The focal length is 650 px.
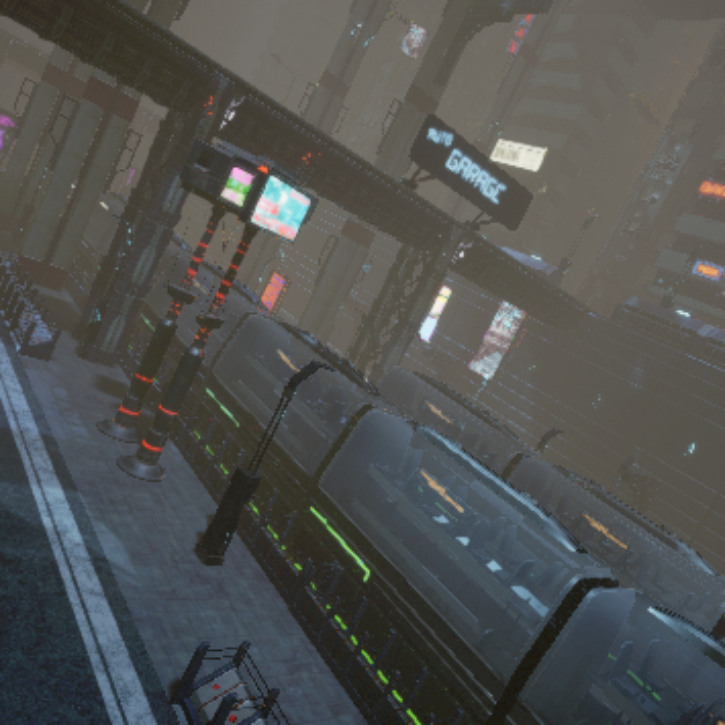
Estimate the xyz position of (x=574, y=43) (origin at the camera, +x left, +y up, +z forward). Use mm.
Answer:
(-21358, 31546, 64300)

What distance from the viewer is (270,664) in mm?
13756

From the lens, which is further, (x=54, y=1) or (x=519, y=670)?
(x=54, y=1)

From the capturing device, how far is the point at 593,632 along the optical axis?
12.9 meters

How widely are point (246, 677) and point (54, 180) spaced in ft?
90.1

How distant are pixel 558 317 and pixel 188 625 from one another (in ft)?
106

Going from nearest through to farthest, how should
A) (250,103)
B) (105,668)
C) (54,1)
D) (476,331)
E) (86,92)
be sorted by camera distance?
1. (105,668)
2. (54,1)
3. (250,103)
4. (86,92)
5. (476,331)

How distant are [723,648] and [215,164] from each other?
1775 cm

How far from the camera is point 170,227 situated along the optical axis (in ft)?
86.7

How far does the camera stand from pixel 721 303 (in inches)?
1763

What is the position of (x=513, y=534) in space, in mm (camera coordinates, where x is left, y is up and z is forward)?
(-3834, -4308, 15882)

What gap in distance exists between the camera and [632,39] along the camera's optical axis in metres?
61.4

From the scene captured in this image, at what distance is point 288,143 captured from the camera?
27.7 m

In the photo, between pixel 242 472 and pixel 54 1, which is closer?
pixel 242 472

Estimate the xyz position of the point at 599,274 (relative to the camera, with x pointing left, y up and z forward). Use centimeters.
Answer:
(-2047, 747, 5445)

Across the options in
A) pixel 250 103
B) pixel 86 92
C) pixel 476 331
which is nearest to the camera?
pixel 250 103

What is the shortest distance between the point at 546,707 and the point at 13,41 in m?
75.8

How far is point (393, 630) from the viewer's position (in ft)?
47.8

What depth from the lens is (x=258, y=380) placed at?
80.7 feet

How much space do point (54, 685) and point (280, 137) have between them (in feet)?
69.6

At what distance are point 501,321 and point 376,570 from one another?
33.1 meters

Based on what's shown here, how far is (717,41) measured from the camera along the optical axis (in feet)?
170
